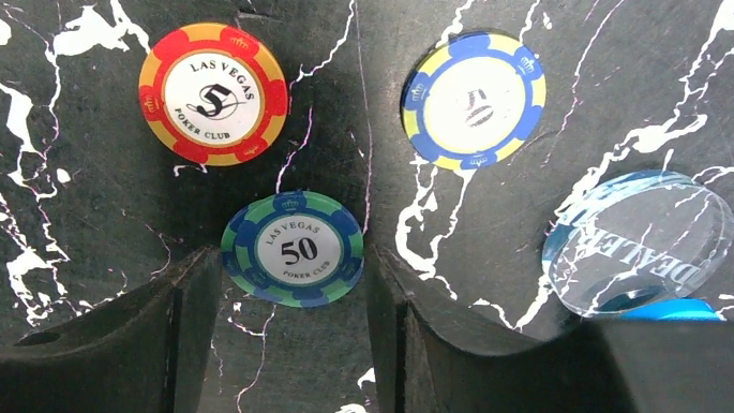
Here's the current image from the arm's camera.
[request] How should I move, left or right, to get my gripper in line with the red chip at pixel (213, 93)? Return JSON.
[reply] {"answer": "left"}
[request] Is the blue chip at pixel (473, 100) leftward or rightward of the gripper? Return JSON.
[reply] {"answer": "right"}
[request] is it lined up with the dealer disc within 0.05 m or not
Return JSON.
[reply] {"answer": false}
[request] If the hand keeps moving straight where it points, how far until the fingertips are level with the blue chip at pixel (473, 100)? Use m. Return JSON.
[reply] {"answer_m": 0.021}
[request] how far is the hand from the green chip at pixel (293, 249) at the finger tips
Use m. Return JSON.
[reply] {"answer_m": 0.003}
